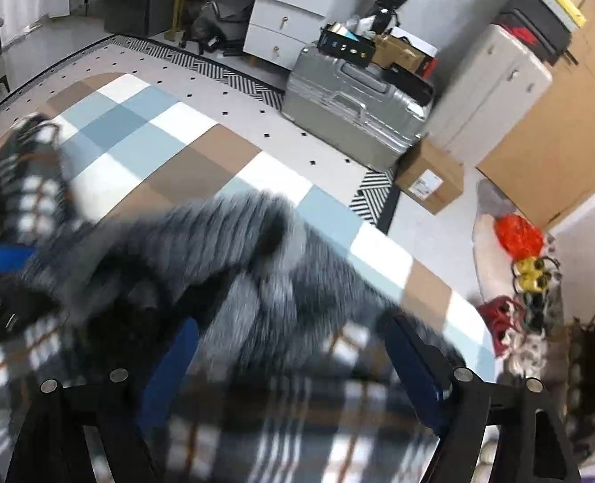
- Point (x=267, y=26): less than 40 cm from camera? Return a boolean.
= False
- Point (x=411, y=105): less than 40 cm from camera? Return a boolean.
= False
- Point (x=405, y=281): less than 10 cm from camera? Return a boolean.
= False
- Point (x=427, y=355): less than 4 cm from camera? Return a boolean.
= False
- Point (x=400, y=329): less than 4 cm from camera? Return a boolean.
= False
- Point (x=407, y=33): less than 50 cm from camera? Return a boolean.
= False
